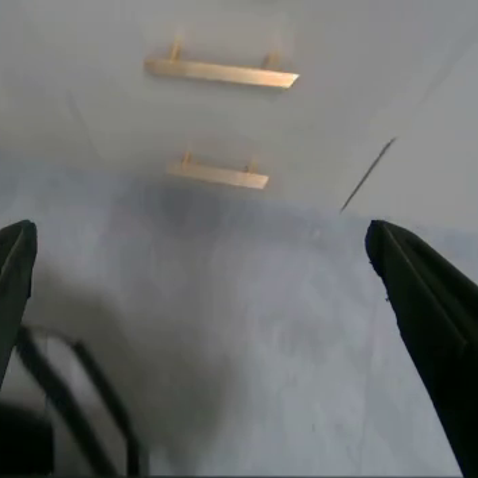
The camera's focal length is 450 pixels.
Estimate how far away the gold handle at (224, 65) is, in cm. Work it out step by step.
Physical span ≈ 13.9 cm
Endpoints: (156, 58), (294, 73)
Span in the image = √((294 − 156)² + (73 − 58)²) = 139 px
Distance from the camera = focal length × physical span ÷ span in the image = 450 × 13.9 ÷ 139 = 45.0 cm
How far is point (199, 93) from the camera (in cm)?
50.2
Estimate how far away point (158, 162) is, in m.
0.69
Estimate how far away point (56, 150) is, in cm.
73.8
